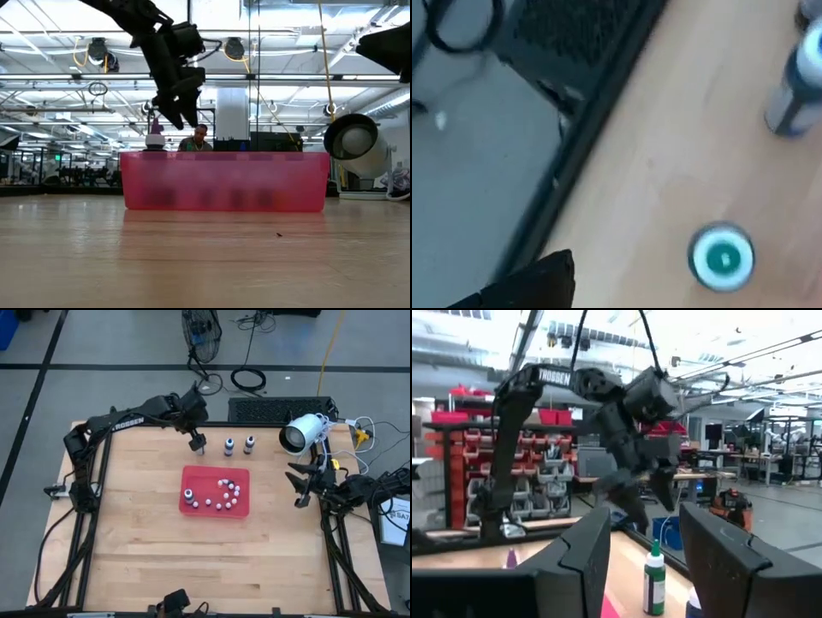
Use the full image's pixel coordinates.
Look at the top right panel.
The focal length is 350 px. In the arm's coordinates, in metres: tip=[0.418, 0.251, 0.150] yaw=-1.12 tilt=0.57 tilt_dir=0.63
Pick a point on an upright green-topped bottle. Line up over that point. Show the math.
Upright green-topped bottle: pixel (722, 258)
Going straight down, the gripper lands at: (700, 261)
Error right in the image ≈ 0.009 m
Error up in the image ≈ 0.001 m
Image right, in the arm's axes = (cos(yaw), sin(yaw)) = (cos(-1.12), sin(-1.12)) = (0.436, -0.900)
Image up, in the arm's axes = (-sin(yaw), cos(yaw)) = (0.900, 0.436)
Move = error right · image right + error up · image up = 0.009 · (0.436, -0.900) + 0.001 · (0.900, 0.436) = (0.005, -0.008) m
Target = tip + move = (0.418, 0.251) + (0.005, -0.008) = (0.423, 0.243) m
Length of the move = √(0.005² + (-0.008)²) = 0.009 m
Lined up before the move (within 0.02 m)? 0.009 < 0.02, so yes
